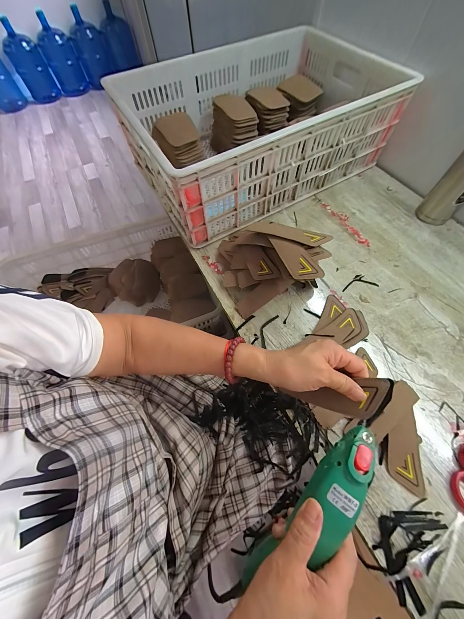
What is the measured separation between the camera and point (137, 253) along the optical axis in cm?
89.4

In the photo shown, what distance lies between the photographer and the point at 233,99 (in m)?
0.700

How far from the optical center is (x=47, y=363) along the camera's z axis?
0.185m

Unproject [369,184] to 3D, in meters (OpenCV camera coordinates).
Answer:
(0.390, -0.353, 0.637)

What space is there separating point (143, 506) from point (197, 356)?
147 millimetres

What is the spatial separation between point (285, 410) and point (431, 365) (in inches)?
10.88

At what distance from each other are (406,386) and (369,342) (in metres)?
0.088

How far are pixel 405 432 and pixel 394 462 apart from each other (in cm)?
4.6

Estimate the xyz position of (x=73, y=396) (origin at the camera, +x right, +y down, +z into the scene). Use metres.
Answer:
(-0.136, 0.074, 0.192)

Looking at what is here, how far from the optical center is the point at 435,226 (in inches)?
21.75

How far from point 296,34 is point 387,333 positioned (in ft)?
2.880

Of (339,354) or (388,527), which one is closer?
(339,354)

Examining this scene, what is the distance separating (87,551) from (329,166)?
2.442ft

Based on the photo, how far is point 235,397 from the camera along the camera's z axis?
16.61 inches

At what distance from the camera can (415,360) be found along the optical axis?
1.324 ft

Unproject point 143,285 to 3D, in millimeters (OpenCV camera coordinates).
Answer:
(-321, -87, 813)

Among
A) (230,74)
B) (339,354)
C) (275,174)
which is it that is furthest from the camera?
(230,74)

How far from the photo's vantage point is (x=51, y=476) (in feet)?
0.512

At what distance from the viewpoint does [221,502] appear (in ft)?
1.067

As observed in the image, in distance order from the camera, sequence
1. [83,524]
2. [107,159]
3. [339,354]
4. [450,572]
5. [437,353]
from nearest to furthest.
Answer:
[83,524] → [339,354] → [450,572] → [437,353] → [107,159]

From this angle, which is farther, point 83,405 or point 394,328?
point 394,328

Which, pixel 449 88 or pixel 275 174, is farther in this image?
pixel 449 88

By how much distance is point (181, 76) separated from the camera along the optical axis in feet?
1.945
